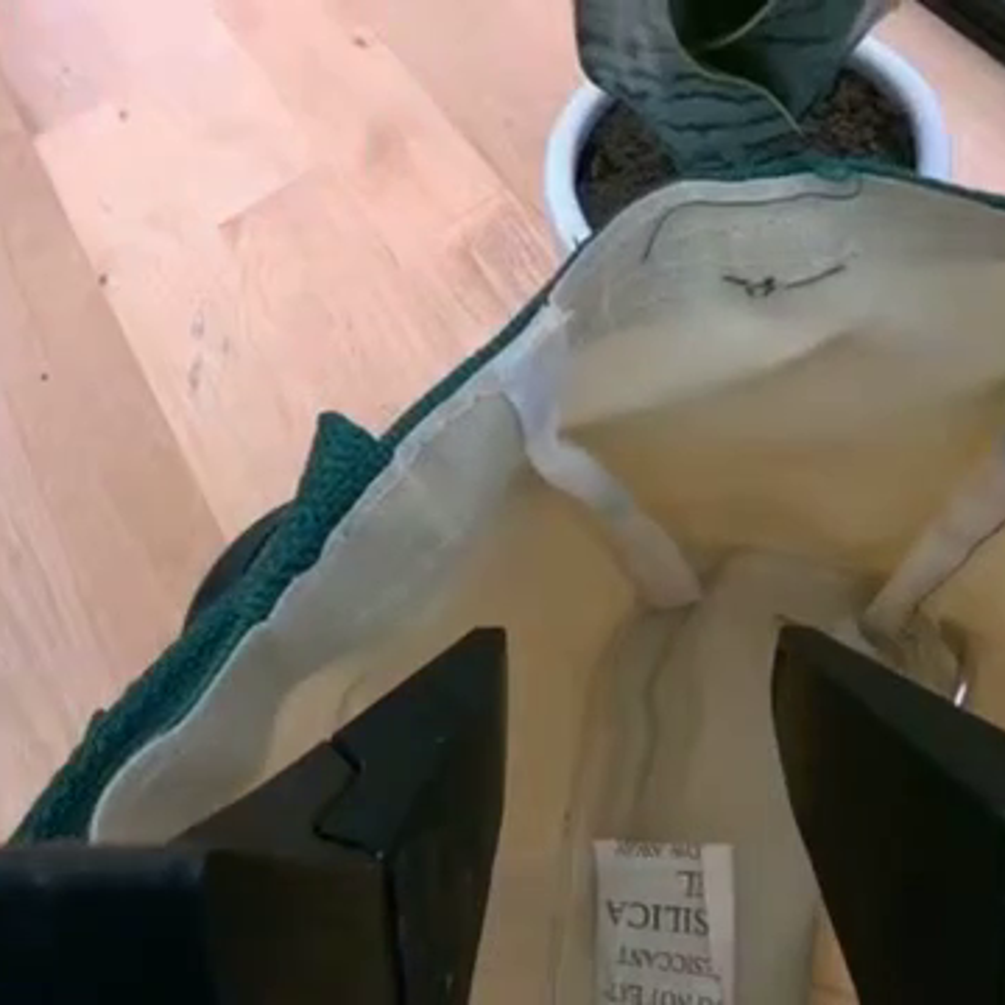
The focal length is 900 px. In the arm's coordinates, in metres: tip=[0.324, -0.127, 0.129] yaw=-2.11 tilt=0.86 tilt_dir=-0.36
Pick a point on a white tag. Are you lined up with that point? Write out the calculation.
White tag: pixel (663, 922)
Going straight down, the gripper lands at: (694, 820)
Gap right in the image ≈ -0.009 m
Gap up in the image ≈ -0.023 m
Image right, in the arm's axes = (cos(yaw), sin(yaw)) = (cos(-2.11), sin(-2.11)) = (-0.513, -0.858)
Image up, in the arm's axes = (-sin(yaw), cos(yaw)) = (0.858, -0.513)
Move = gap right · image right + gap up · image up = -0.009 · (-0.513, -0.858) + (-0.023) · (0.858, -0.513) = (-0.015, 0.020) m
New position = tip + move = (0.324, -0.127) + (-0.015, 0.020) = (0.309, -0.107) m
Distance to move = √((-0.015)² + 0.020²) = 0.025 m
Lined up (within 0.02 m)? 0.025 ≥ 0.02, so no
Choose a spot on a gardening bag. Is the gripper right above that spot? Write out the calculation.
Gardening bag: pixel (824, 420)
Going straight down, the gripper lands at: (694, 820)
Gap right in the image ≈ 0.030 m
Gap up in the image ≈ 0.046 m
Image right, in the arm's axes = (cos(yaw), sin(yaw)) = (cos(-2.11), sin(-2.11)) = (-0.513, -0.858)
Image up, in the arm's axes = (-sin(yaw), cos(yaw)) = (0.858, -0.513)
Move = gap right · image right + gap up · image up = 0.030 · (-0.513, -0.858) + 0.046 · (0.858, -0.513) = (0.024, -0.049) m
New position = tip + move = (0.324, -0.127) + (0.024, -0.049) = (0.348, -0.176) m
Distance to move = √(0.024² + (-0.049)²) = 0.055 m
Lined up (within 0.02 m)? 0.055 ≥ 0.02, so no
